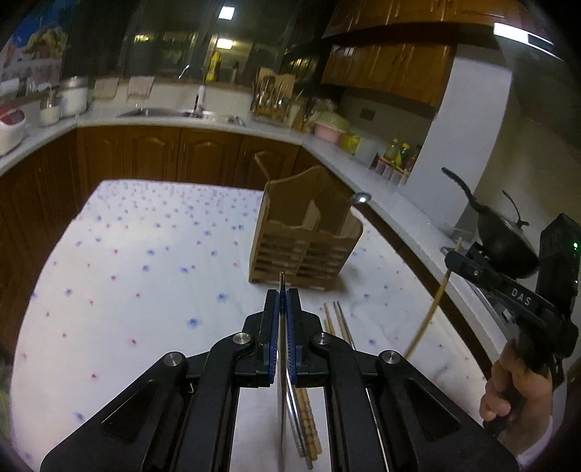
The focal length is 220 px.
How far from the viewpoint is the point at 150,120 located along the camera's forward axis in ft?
3.091

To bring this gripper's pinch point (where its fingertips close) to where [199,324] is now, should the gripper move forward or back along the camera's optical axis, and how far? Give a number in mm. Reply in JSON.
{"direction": "forward", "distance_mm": 130}

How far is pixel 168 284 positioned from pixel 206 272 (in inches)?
2.56

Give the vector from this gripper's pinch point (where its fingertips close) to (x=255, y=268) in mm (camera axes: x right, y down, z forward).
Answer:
(-37, 9, 203)

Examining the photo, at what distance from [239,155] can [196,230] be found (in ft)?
3.068

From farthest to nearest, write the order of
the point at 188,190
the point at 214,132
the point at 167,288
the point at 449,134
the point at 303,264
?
the point at 214,132 > the point at 449,134 > the point at 188,190 > the point at 303,264 > the point at 167,288

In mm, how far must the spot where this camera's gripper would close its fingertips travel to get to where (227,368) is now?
73

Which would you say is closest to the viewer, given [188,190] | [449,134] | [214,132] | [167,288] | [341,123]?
[167,288]

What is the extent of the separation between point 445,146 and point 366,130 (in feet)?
2.926

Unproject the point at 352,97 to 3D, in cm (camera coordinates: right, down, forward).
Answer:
(62.9, -122.6, 160.2)

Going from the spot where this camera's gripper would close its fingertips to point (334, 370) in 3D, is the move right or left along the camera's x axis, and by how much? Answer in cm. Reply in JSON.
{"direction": "right", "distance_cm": 1.7}

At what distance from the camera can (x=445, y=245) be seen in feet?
1.981

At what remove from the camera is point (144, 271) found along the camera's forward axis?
0.968 feet

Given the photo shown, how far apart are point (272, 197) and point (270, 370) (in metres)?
0.285

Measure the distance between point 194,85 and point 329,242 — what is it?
163.3 centimetres

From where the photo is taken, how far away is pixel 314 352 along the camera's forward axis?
70mm

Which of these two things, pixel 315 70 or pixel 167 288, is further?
pixel 315 70

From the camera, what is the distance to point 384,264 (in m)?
0.489

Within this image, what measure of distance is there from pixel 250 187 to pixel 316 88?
3.833 ft

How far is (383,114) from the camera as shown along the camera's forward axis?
4.242 ft

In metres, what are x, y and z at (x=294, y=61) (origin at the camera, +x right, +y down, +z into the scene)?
(0.126, -1.502, 1.468)

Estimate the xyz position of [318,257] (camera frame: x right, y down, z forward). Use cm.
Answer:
(5.8, 2.8, 33.1)

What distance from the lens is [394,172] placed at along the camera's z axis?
1011 mm

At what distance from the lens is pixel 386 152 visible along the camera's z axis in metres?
1.166

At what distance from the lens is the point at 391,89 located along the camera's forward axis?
88.2 centimetres

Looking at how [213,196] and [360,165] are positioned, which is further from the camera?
[360,165]

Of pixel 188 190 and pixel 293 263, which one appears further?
pixel 188 190
